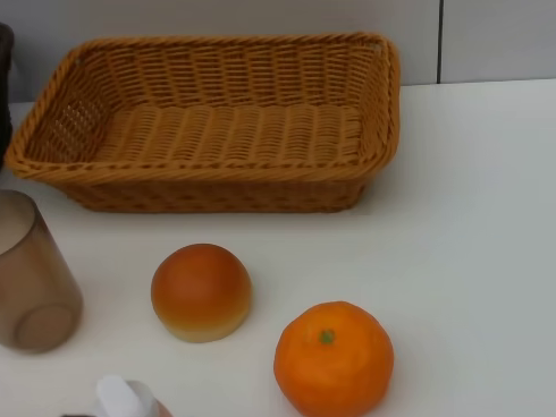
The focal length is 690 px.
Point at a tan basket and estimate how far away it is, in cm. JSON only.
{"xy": [211, 111], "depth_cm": 65.2}
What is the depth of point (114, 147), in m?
0.61
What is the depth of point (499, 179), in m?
0.58
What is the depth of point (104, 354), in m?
0.47
